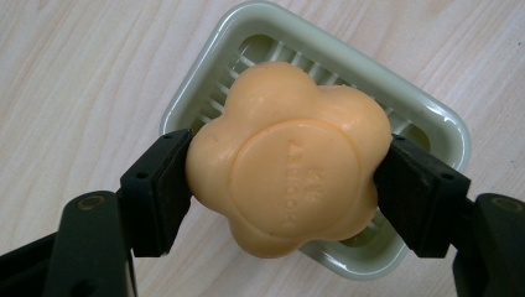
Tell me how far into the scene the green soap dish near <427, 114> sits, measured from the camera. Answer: 11.2 cm
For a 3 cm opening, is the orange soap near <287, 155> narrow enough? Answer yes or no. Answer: No
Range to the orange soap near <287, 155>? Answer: 7.5 cm
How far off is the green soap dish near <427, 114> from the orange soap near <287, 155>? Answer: 7.4 cm
